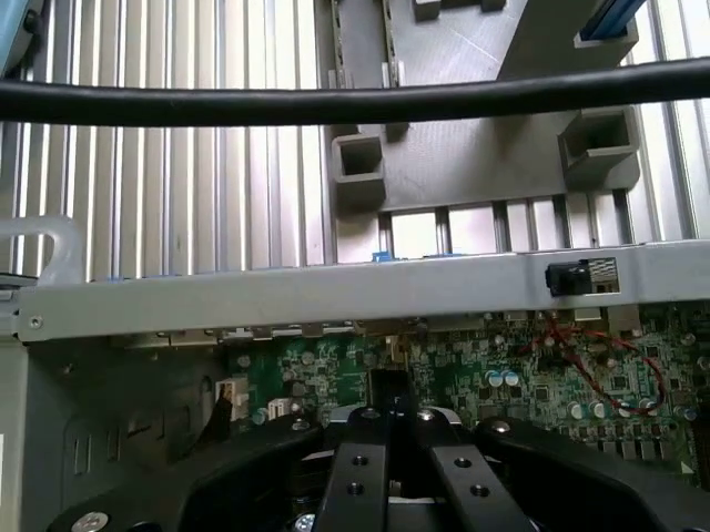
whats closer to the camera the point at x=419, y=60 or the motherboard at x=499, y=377 The motherboard at x=499, y=377, it seems.
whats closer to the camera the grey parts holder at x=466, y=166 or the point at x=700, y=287 The point at x=700, y=287, it seems.
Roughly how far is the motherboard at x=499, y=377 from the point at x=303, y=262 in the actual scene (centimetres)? Approximately 14.9 centimetres.
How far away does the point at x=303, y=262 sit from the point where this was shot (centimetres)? Depth: 30.8 centimetres.
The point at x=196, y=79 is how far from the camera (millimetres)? Estimated at 337 millimetres.
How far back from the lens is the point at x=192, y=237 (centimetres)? Roughly 32.0 centimetres from the viewpoint.
